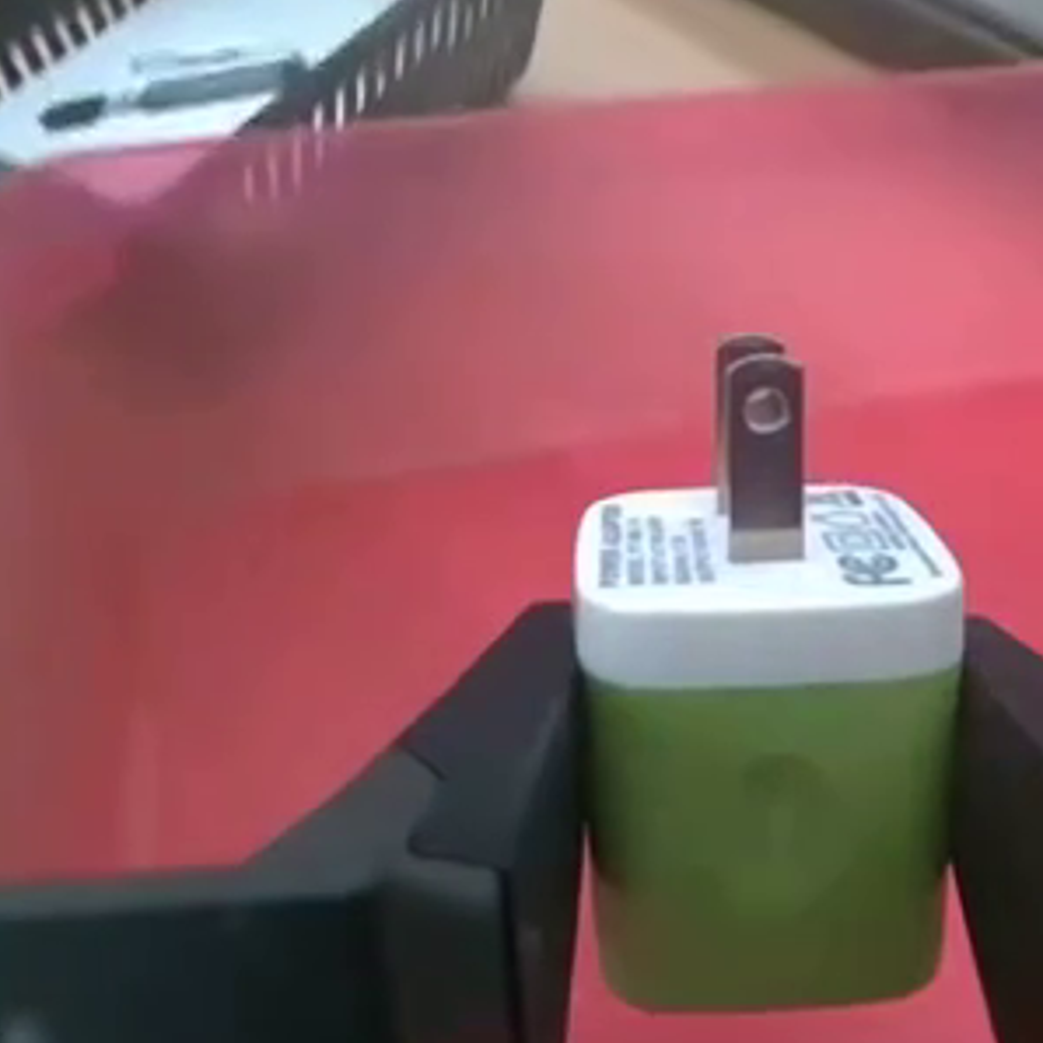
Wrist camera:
If someone slid the prongs over to the small charger plug, would it travel up or down in the frame?
Options: up | down
Answer: down
In the robot's view, is the small charger plug wider than 0.52 inches?
Options: No | Yes
Answer: Yes
